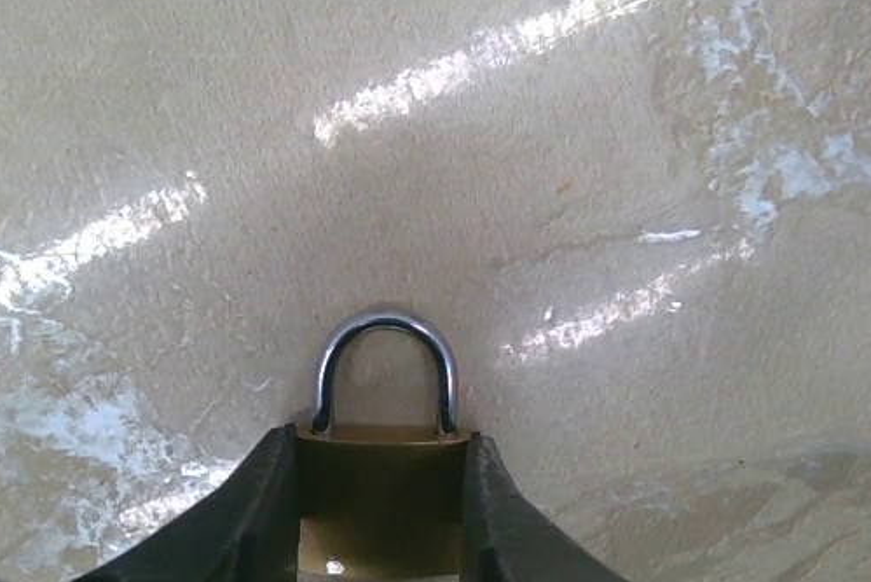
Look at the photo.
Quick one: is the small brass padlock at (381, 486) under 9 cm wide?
Yes
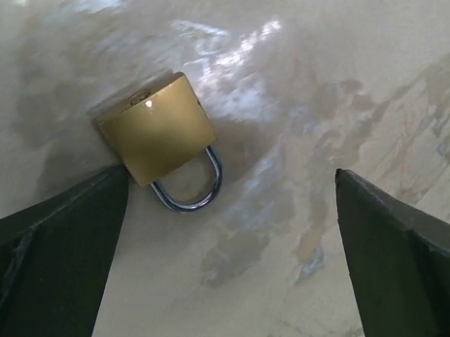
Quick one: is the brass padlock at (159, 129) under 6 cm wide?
Yes
